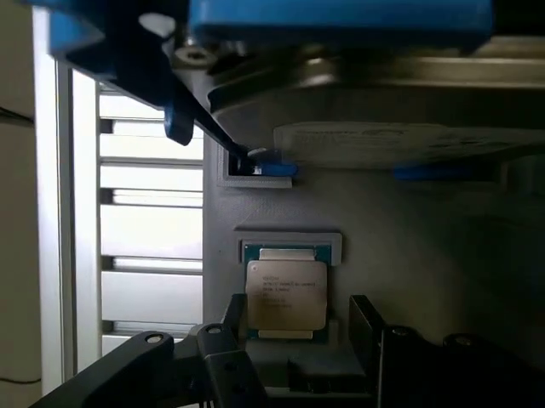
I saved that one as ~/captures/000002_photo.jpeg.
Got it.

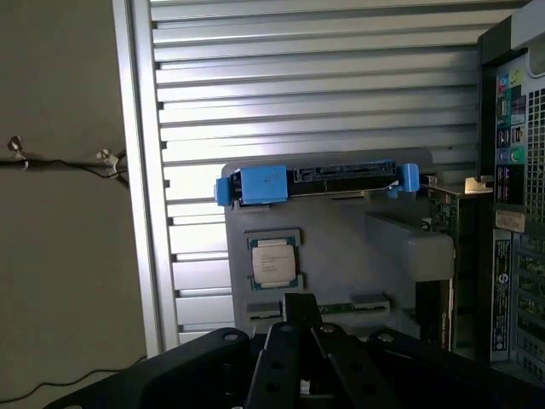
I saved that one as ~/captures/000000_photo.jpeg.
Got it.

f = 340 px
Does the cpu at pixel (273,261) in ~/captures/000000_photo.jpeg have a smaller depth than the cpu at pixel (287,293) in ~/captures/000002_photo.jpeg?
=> Nope.
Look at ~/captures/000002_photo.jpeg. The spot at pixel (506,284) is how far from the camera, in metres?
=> About 0.181 meters.
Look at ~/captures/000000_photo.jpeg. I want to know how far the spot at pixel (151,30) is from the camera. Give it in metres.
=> About 0.326 meters.
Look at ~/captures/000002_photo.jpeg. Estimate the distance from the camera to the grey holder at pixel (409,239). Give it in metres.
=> About 0.181 meters.
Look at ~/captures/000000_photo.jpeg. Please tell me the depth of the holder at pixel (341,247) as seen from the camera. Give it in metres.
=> About 0.343 meters.
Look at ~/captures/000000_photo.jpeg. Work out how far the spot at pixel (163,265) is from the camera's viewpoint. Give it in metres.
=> About 0.349 meters.
